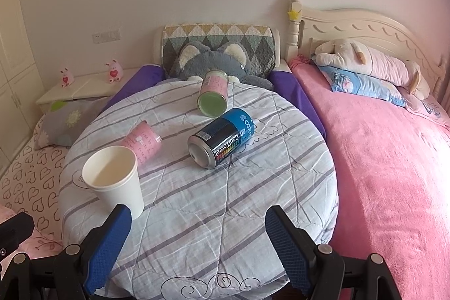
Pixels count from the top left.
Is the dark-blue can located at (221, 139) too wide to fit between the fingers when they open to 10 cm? No.
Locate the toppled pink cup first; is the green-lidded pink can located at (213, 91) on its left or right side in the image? Right.
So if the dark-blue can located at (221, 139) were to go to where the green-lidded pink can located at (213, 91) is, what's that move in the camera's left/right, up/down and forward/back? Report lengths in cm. Left: 0.3 cm; up: 10.8 cm; forward: 9.8 cm.
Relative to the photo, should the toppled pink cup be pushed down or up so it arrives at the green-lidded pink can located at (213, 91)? Up.
